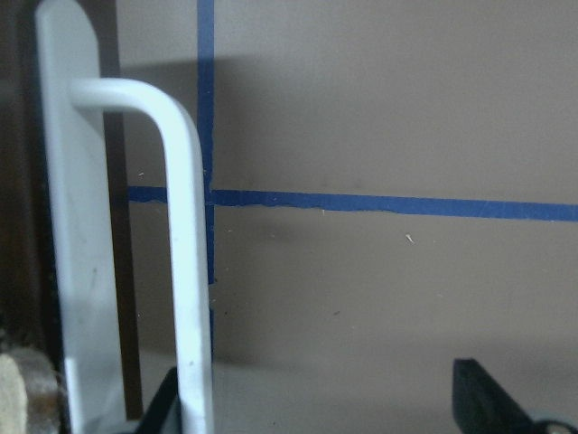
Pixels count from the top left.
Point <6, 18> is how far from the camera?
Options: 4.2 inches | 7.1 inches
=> 4.2 inches
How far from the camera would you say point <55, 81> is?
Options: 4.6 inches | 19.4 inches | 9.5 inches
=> 4.6 inches
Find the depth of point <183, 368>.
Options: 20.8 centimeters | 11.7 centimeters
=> 11.7 centimeters
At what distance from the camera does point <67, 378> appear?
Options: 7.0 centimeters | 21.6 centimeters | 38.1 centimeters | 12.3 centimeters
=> 12.3 centimeters
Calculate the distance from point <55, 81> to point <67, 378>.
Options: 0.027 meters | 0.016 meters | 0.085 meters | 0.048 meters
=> 0.085 meters
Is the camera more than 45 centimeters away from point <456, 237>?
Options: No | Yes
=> No
